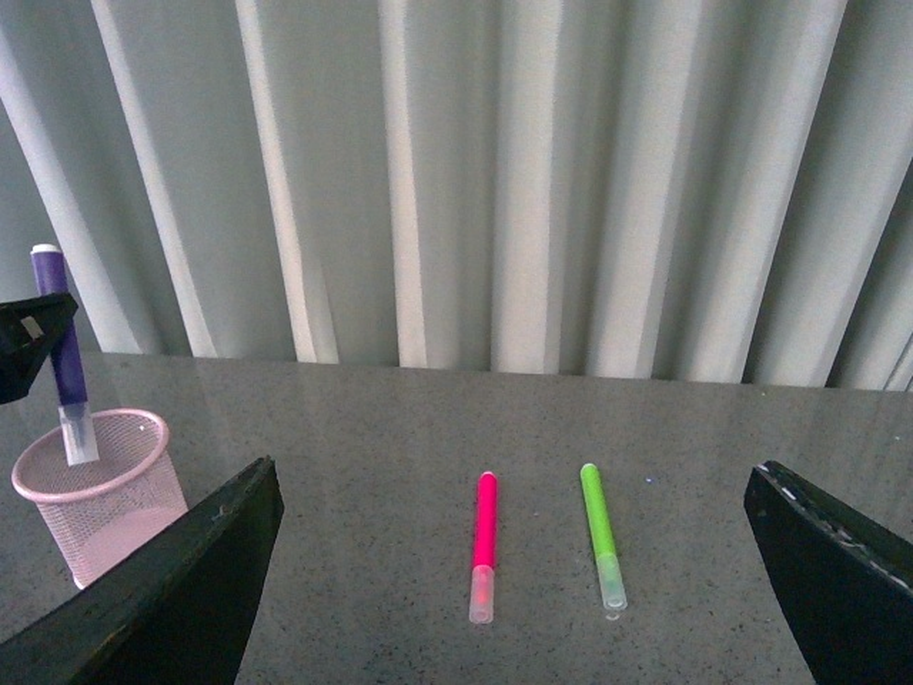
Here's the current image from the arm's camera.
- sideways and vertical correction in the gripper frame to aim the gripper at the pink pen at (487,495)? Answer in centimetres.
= right by 1.6 / down by 26.5
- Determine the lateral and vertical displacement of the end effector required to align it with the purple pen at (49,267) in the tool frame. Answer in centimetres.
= left by 24.9 / down by 5.5
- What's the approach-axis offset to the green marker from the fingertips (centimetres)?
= 22.6
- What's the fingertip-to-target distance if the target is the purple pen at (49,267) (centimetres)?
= 34.7
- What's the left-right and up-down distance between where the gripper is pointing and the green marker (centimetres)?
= right by 10.0 / down by 26.4
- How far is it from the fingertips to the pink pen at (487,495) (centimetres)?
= 37.5
